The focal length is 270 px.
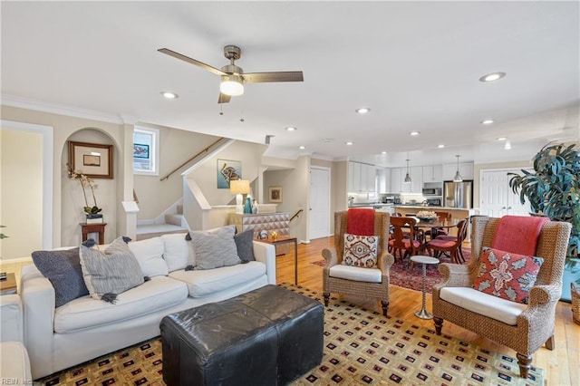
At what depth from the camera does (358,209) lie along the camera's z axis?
3.59 m

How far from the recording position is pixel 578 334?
255cm

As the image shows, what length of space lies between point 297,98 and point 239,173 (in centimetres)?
429

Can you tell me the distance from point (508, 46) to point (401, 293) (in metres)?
2.89

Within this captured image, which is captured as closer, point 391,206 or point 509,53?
point 509,53

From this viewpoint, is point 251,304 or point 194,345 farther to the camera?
point 251,304

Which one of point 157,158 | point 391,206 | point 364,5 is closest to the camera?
point 364,5

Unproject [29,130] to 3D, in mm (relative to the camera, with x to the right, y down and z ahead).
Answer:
(-3221, -767, 3365)

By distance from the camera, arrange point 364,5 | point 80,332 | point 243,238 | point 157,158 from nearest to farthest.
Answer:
1. point 364,5
2. point 80,332
3. point 243,238
4. point 157,158

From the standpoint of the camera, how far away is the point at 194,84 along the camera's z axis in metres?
2.79

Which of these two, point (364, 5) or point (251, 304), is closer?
point (364, 5)

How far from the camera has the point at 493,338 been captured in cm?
212

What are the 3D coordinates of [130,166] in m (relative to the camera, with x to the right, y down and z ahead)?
(-2.42, -0.41, 4.14)

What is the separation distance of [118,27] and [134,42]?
0.17 meters

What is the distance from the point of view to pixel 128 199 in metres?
4.12

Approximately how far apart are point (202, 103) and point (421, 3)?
2.61 metres

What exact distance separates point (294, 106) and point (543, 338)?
3188 mm

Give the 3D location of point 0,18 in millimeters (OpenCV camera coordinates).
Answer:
(-1844, -1111, 1733)

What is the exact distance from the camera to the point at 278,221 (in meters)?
5.92

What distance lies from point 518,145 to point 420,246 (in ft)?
12.7

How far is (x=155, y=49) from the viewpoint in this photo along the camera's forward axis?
6.86 feet

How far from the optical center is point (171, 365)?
1749 millimetres

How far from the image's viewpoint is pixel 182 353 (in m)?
1.64
